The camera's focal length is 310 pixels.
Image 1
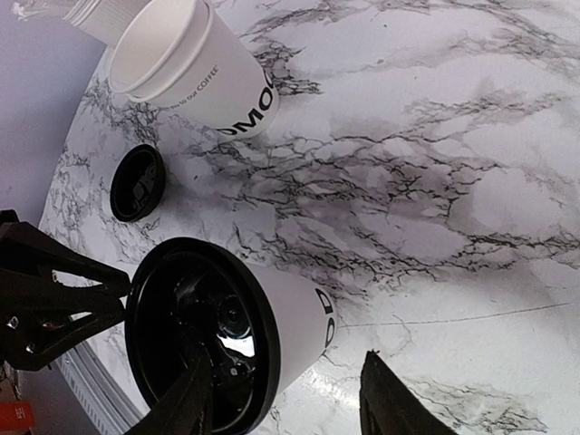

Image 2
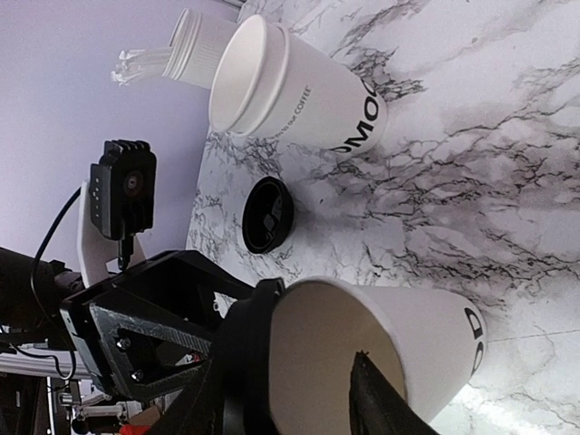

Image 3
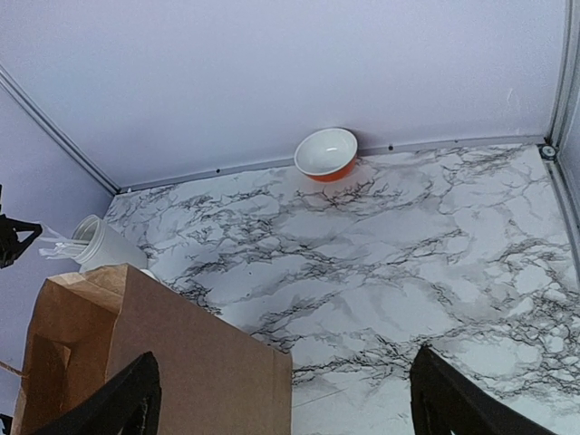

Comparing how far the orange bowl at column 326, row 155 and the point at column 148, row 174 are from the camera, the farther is the point at column 148, row 174.
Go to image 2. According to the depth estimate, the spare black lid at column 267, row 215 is 377 mm from the camera.
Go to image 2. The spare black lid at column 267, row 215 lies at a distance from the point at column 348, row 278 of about 150 mm.
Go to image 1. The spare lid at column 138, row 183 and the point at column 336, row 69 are 249 mm apart.
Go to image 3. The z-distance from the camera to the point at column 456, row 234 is 418 mm.
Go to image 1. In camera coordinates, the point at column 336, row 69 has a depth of 242 mm.
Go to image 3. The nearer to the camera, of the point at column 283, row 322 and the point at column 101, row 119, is the point at column 283, row 322.
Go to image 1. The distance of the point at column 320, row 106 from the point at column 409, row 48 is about 90 mm.
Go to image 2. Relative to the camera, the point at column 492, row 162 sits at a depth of 162 mm.
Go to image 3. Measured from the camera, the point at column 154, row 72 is 541 mm away.
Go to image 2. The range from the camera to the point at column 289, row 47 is 174 mm.
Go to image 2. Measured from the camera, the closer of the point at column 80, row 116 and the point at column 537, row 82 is the point at column 537, row 82.
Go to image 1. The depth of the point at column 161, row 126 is 346 mm.
